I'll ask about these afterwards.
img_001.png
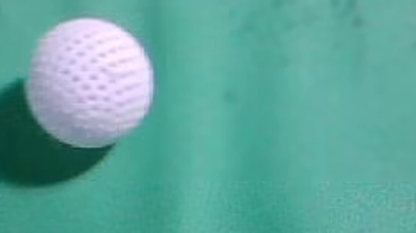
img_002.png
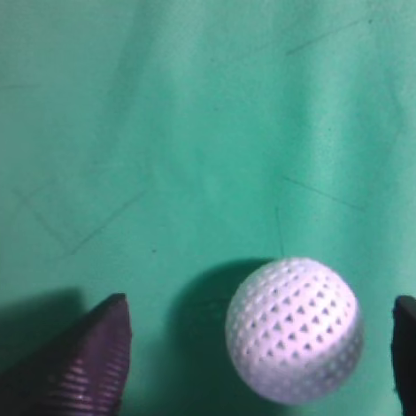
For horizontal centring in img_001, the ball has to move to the right.
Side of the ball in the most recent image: right.
